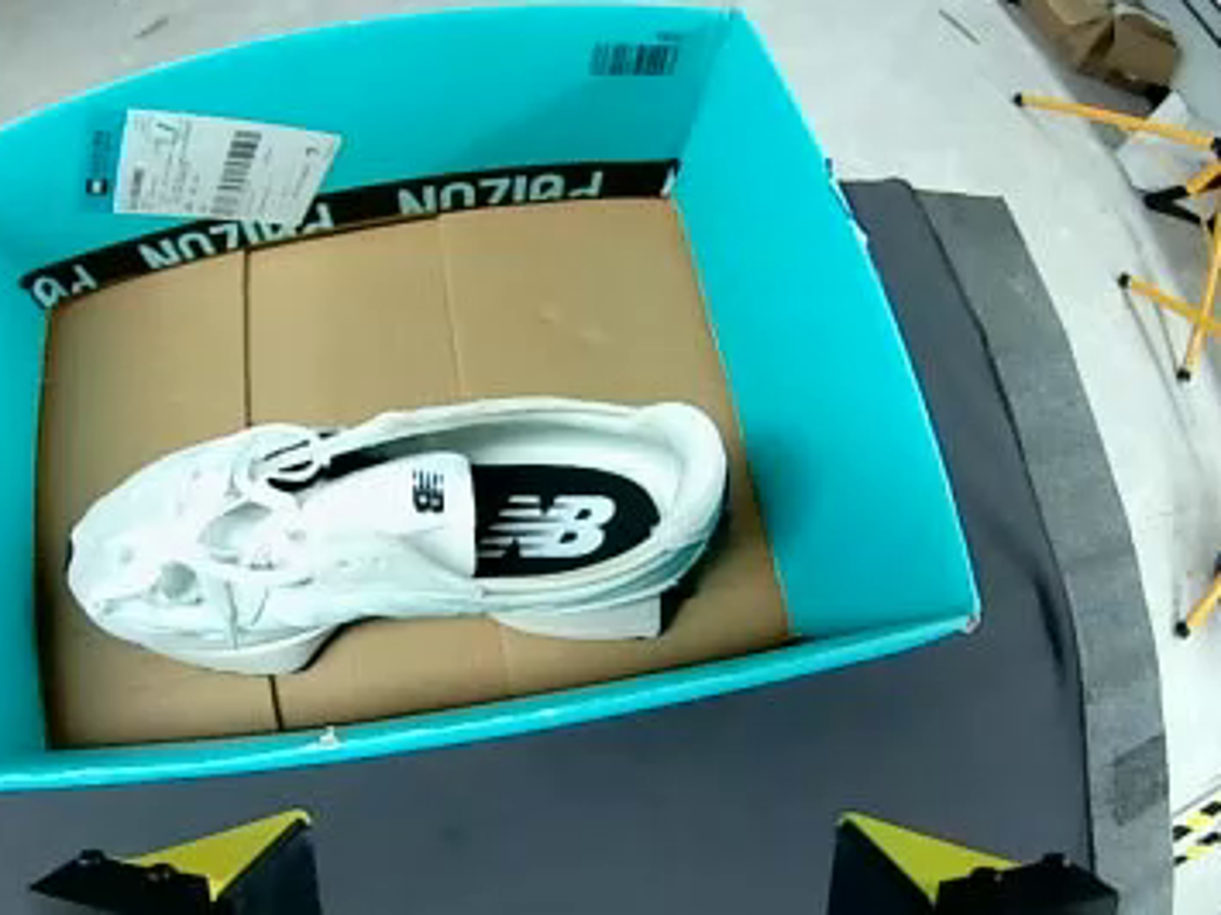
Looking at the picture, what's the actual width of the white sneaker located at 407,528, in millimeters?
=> 77 millimeters
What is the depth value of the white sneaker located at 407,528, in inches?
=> 10.0 inches
